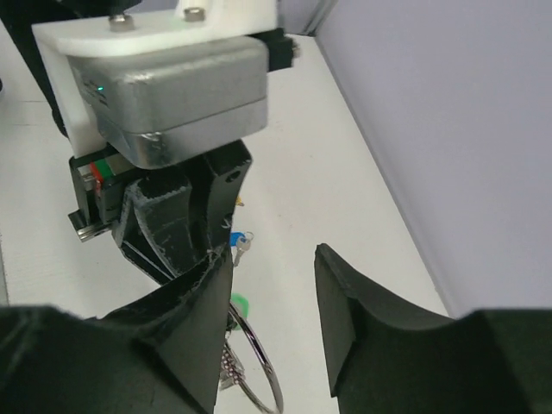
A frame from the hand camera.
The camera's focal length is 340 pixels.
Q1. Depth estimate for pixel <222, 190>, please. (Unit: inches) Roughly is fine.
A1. About 6 inches.

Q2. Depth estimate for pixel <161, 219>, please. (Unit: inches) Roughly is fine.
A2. About 5 inches.

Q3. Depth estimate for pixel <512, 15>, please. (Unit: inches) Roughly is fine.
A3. About 21 inches.

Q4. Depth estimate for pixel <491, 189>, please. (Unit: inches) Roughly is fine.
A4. About 24 inches.

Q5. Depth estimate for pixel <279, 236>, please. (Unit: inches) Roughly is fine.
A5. About 23 inches.

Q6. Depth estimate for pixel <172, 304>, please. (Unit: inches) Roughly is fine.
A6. About 3 inches.

